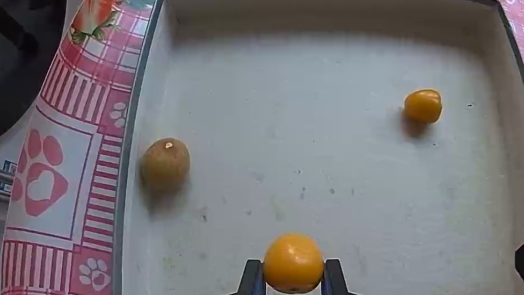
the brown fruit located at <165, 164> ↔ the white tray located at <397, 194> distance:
0.12 m
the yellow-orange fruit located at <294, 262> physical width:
0.02 m
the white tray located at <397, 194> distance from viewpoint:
0.17 m
